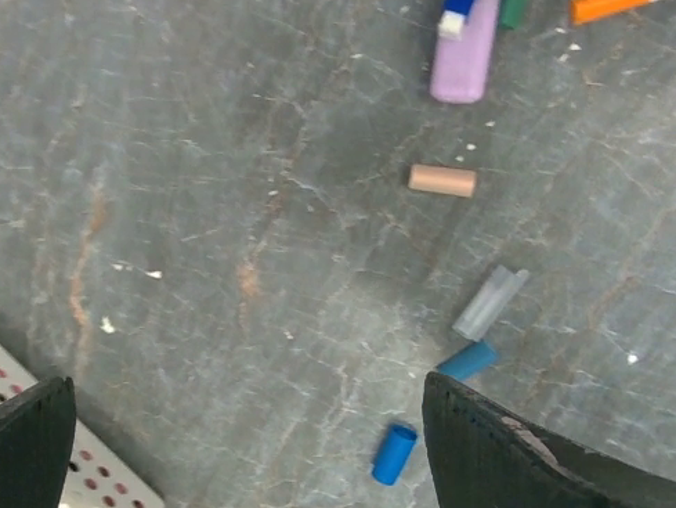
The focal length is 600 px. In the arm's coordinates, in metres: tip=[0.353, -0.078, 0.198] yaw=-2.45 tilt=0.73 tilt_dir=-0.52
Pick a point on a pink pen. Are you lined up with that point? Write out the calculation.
Pink pen: pixel (462, 53)
Going straight down, the gripper lands at: (351, 276)
Offset right in the image ≈ 0.050 m
Offset up in the image ≈ 0.107 m
Image right, in the arm's axes = (cos(yaw), sin(yaw)) = (cos(-2.45), sin(-2.45)) = (-0.770, -0.638)
Image up, in the arm's axes = (-sin(yaw), cos(yaw)) = (0.638, -0.770)
Move = offset right × image right + offset up × image up = 0.050 × (-0.770, -0.638) + 0.107 × (0.638, -0.770) = (0.030, -0.114) m
Goal = tip + move = (0.353, -0.078) + (0.030, -0.114) = (0.383, -0.192) m
Distance to move = √(0.030² + (-0.114)²) = 0.118 m
Lined up (within 0.02 m)? 0.118 ≥ 0.02, so no
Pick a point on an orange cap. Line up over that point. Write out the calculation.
Orange cap: pixel (596, 7)
Going straight down, the gripper lands at: (351, 276)
Offset right in the image ≈ 0.105 m
Offset up in the image ≈ 0.124 m
Image right, in the arm's axes = (cos(yaw), sin(yaw)) = (cos(-2.45), sin(-2.45)) = (-0.770, -0.638)
Image up, in the arm's axes = (-sin(yaw), cos(yaw)) = (0.638, -0.770)
Move = offset right × image right + offset up × image up = 0.105 × (-0.770, -0.638) + 0.124 × (0.638, -0.770) = (-0.002, -0.162) m
Goal = tip + move = (0.353, -0.078) + (-0.002, -0.162) = (0.351, -0.240) m
Distance to move = √((-0.002)² + (-0.162)²) = 0.162 m
Lined up before the move (within 0.02 m)? 0.162 ≥ 0.02, so no
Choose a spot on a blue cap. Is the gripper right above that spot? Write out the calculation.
Blue cap: pixel (397, 446)
Going straight down, the gripper lands at: (351, 276)
Offset right in the image ≈ 0.028 m
Offset up in the image ≈ -0.090 m
Image right, in the arm's axes = (cos(yaw), sin(yaw)) = (cos(-2.45), sin(-2.45)) = (-0.770, -0.638)
Image up, in the arm's axes = (-sin(yaw), cos(yaw)) = (0.638, -0.770)
Move = offset right × image right + offset up × image up = 0.028 × (-0.770, -0.638) + (-0.090) × (0.638, -0.770) = (-0.079, 0.051) m
Goal = tip + move = (0.353, -0.078) + (-0.079, 0.051) = (0.274, -0.027) m
Distance to move = √((-0.079)² + 0.051²) = 0.094 m
Lined up (within 0.02 m)? 0.094 ≥ 0.02, so no
